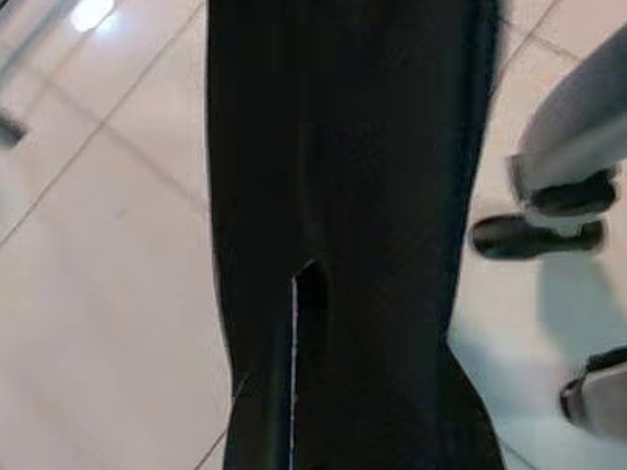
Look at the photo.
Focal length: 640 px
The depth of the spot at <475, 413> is 0.078 m.
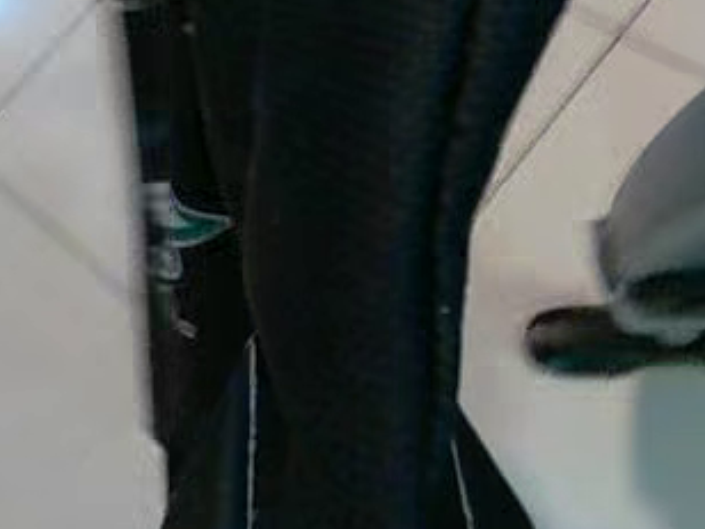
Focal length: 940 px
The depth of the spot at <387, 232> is 0.066 m.
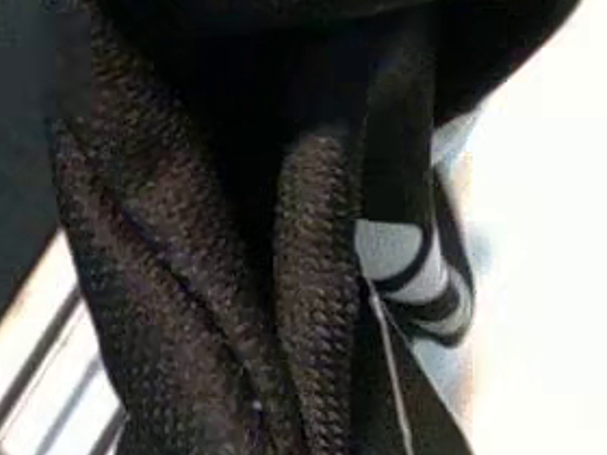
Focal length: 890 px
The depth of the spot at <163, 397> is 0.068 m.
